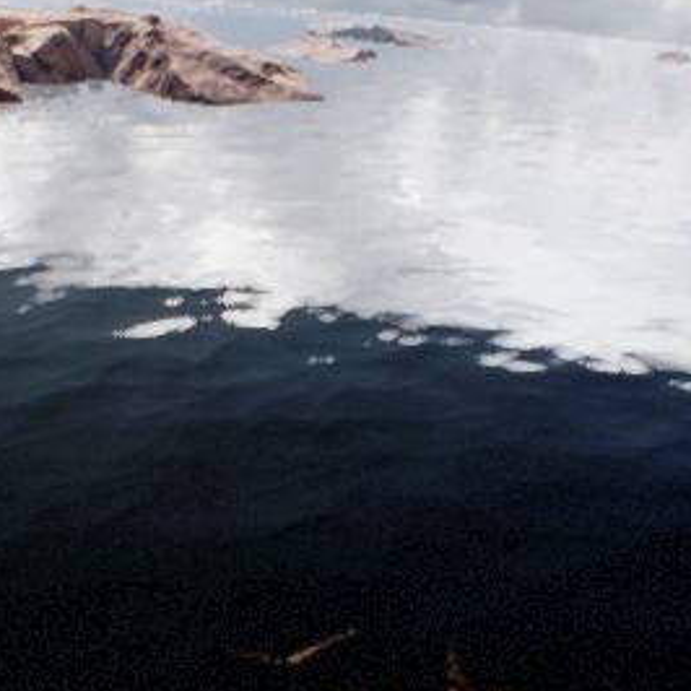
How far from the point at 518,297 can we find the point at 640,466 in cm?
2322

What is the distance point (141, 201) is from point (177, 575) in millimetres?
53468

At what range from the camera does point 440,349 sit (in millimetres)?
50686

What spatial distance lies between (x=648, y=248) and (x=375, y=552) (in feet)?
178

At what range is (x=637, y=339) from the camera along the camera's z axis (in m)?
55.3

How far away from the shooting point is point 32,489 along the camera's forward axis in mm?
33259

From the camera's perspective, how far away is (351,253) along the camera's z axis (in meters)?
67.4

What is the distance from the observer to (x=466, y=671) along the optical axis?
85.6 feet

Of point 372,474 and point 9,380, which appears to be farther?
point 9,380

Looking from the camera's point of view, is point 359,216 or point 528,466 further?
point 359,216

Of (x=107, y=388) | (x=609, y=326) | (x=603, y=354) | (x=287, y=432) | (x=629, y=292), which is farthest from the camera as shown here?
(x=629, y=292)

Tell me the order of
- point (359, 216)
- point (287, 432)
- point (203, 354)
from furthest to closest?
point (359, 216) → point (203, 354) → point (287, 432)

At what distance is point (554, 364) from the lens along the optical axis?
164 feet

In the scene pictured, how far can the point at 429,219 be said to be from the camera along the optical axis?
7937cm

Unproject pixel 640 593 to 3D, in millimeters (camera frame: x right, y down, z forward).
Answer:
(11016, 9310, 30713)

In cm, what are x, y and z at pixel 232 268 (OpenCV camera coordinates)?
(-830, -548, 6128)

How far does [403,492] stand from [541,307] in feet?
90.5

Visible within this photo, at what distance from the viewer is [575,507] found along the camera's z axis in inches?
1408

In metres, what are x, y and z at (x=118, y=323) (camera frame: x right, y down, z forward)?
(-13.74, -1.26, 50.09)

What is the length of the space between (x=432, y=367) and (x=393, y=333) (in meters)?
5.07

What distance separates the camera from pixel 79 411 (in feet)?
130

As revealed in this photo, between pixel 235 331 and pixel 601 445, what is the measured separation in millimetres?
22243

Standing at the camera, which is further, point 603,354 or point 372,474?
point 603,354
